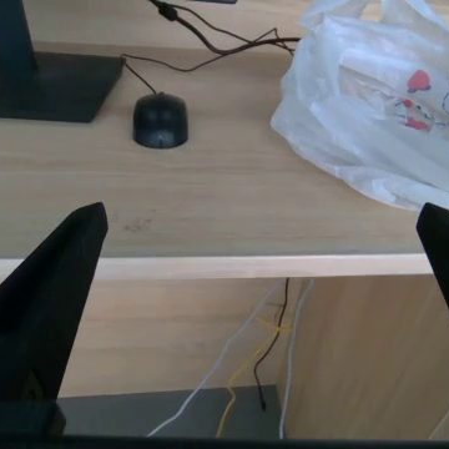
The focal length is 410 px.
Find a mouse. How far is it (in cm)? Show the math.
Position in the image: (159, 112)
Endpoints: (134, 120), (187, 120)
Span in pixels = 187 - 134 = 53 px
Real span: about 4.9 cm
Distance from the camera = focal length * real span / span in pixels = 410 * 4.9 / 53 = 37.9 cm
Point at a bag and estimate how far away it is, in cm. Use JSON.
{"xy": [430, 114], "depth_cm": 47.6}
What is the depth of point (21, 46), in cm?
44.9
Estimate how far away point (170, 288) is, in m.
0.92
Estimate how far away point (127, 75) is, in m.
0.52
